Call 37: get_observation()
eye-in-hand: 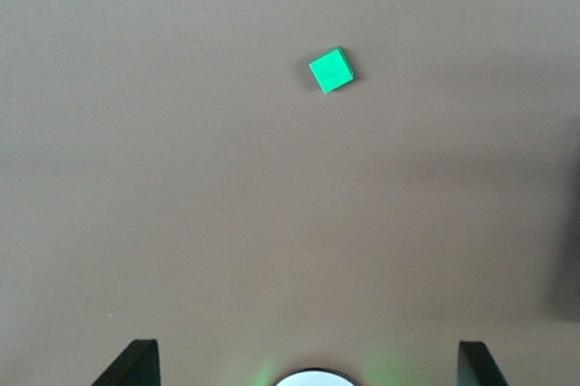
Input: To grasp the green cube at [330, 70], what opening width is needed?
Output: Around 0.037 metres across.
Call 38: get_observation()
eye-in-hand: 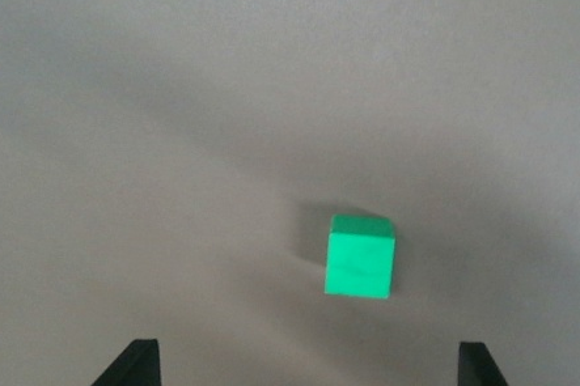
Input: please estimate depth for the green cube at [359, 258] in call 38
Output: Approximately 0.256 metres.
